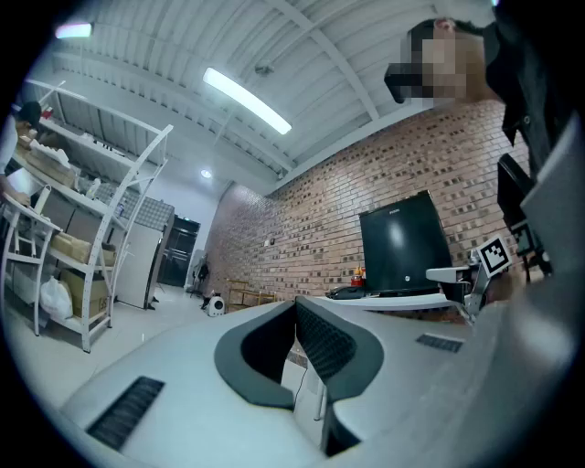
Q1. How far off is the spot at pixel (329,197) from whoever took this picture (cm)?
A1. 153.9 centimetres from the camera.

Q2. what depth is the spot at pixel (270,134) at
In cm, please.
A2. It's 192.4 centimetres away.

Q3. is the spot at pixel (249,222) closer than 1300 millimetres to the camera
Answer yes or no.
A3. No.

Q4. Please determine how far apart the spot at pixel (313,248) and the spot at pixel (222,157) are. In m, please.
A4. Best guess: 1.971 metres.

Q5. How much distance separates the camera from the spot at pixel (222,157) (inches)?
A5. It's about 75.1 inches away.

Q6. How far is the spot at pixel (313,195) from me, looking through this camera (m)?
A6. The depth is 1.751 metres.

